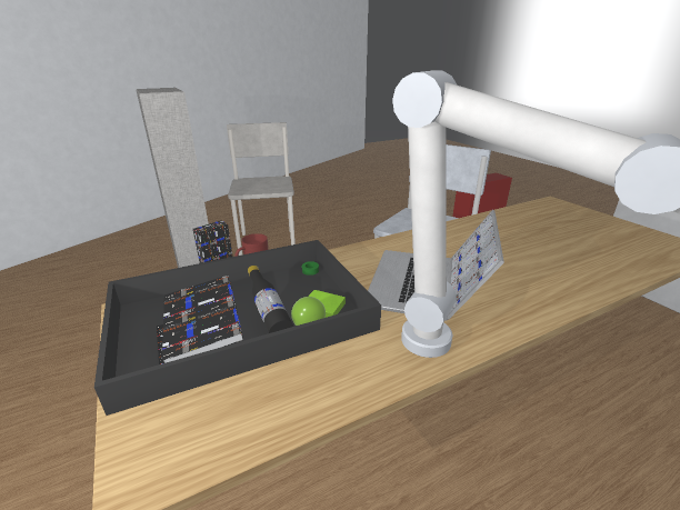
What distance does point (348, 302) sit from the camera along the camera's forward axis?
3.400 feet

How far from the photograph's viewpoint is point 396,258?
4.079 ft

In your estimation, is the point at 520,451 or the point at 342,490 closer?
the point at 342,490

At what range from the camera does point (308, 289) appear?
43.15 inches

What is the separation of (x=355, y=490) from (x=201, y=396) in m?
0.779

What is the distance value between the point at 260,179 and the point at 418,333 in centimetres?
224.1

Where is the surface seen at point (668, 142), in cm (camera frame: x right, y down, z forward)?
(41.0, -14.0, 48.1)

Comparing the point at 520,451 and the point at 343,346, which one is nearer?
the point at 343,346

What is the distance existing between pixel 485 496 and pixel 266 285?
3.320ft

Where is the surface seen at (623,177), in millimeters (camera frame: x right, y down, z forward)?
(368, -101, 498)

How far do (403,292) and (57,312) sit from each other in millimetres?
2091

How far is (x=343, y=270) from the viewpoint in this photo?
3.439 feet

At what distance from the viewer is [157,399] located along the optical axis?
74.6cm

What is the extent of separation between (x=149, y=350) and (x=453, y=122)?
2.632 feet

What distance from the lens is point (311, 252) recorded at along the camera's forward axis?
1.221 m

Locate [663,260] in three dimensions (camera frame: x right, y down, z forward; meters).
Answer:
(1.053, 0.019, 1.250)

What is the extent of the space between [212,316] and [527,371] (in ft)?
4.838

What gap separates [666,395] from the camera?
161.3 cm

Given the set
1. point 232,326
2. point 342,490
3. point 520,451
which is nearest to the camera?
point 232,326

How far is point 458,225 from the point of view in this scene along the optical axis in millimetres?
1514

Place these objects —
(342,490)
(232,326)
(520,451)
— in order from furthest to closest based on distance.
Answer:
(520,451) > (342,490) > (232,326)

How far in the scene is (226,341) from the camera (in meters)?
0.828
